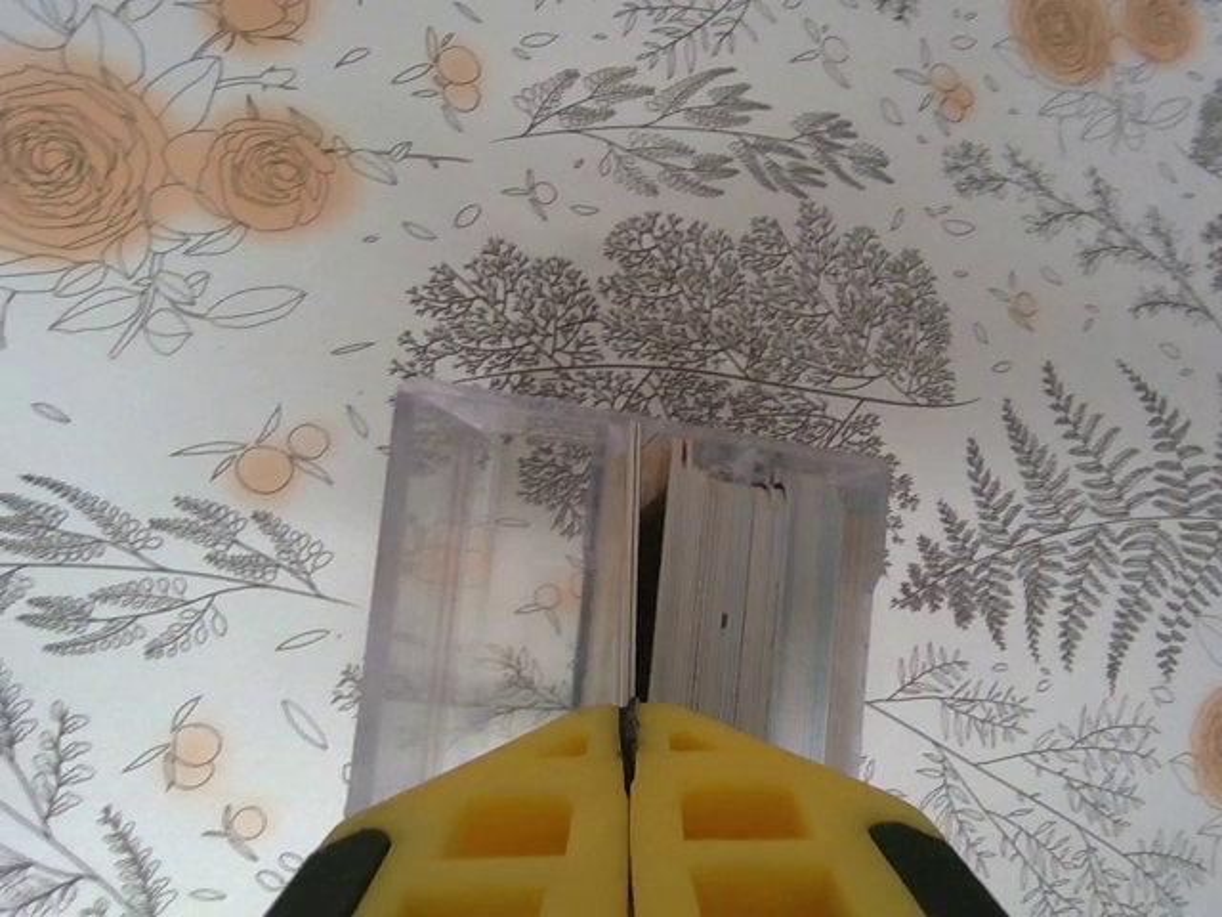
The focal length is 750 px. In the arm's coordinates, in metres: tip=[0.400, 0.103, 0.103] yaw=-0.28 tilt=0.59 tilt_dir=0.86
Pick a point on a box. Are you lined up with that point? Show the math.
Box: pixel (489, 574)
Where the gripper would land: (521, 642)
Offset right in the image ≈ -0.008 m
Offset up in the image ≈ 0.016 m
Image right, in the arm's axes = (cos(yaw), sin(yaw)) = (cos(-0.28), sin(-0.28)) = (0.961, -0.276)
Image up, in the arm's axes = (-sin(yaw), cos(yaw)) = (0.276, 0.961)
Move = offset right × image right + offset up × image up = -0.008 × (0.961, -0.276) + 0.016 × (0.276, 0.961) = (-0.003, 0.018) m
Goal = tip + move = (0.400, 0.103) + (-0.003, 0.018) = (0.397, 0.121) m
Length of the move = √((-0.003)² + 0.018²) = 0.018 m
Lined up (within 0.02 m)? 0.018 < 0.02, so yes
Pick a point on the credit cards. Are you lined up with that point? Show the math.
Credit cards: pixel (755, 593)
Where the gripper would land: (521, 642)
Offset right in the image ≈ 0.032 m
Offset up in the image ≈ 0.015 m
Image right, in the arm's axes = (cos(yaw), sin(yaw)) = (cos(-0.28), sin(-0.28)) = (0.961, -0.276)
Image up, in the arm's axes = (-sin(yaw), cos(yaw)) = (0.276, 0.961)
Move = offset right × image right + offset up × image up = 0.032 × (0.961, -0.276) + 0.015 × (0.276, 0.961) = (0.035, 0.006) m
Goal = tip + move = (0.400, 0.103) + (0.035, 0.006) = (0.435, 0.109) m
Length of the move = √(0.035² + 0.006²) = 0.036 m
Lined up (within 0.02 m)? 0.036 ≥ 0.02, so no
